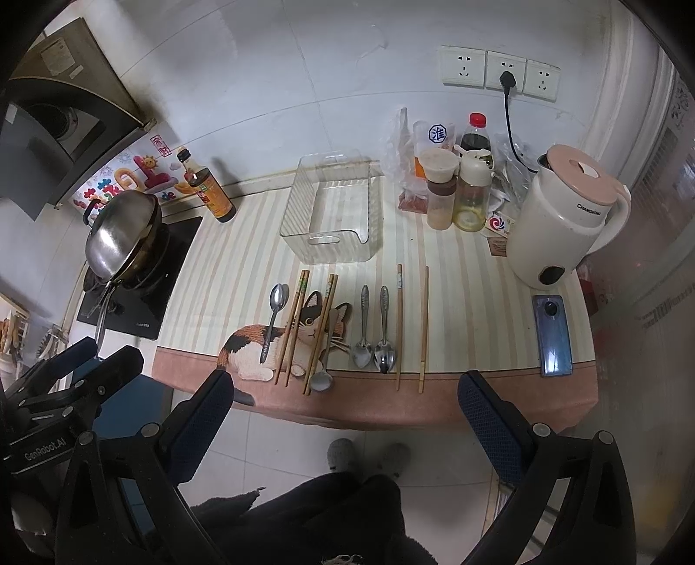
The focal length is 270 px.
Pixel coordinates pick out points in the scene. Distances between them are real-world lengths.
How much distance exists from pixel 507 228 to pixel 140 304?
967 millimetres

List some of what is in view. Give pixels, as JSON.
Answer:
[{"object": "empty clear bin", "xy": [334, 214]}]

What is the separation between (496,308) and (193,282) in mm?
683

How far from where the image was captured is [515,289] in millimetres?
433

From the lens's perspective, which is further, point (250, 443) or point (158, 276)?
point (250, 443)

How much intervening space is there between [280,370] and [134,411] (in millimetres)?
1188

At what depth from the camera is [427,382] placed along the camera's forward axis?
0.401 meters

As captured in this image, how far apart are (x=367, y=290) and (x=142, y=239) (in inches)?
22.14

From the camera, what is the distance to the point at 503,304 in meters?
0.428

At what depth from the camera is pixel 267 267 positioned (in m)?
0.569

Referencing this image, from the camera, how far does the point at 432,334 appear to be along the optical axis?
1.426ft

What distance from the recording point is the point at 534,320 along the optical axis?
40.0 cm

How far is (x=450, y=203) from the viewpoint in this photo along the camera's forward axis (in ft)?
1.491

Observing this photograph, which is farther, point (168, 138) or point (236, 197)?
point (236, 197)

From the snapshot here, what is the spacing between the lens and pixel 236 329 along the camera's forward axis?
1.697ft

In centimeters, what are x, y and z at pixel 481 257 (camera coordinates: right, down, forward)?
(26.5, -7.4, 47.7)

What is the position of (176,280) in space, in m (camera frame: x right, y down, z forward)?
(-0.460, -0.038, 0.616)

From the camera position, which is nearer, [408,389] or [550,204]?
[550,204]
